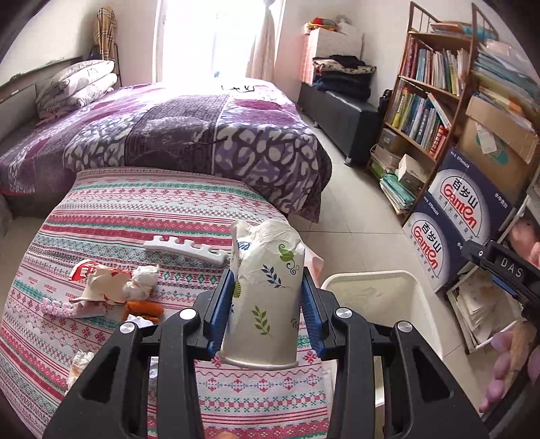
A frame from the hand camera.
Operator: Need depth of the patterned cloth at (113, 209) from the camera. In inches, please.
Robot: 13 in.
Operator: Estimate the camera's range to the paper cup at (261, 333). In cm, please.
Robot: 9 cm.
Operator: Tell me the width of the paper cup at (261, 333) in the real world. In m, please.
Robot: 0.03 m.
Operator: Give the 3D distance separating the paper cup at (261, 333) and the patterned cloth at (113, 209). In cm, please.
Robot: 40 cm.
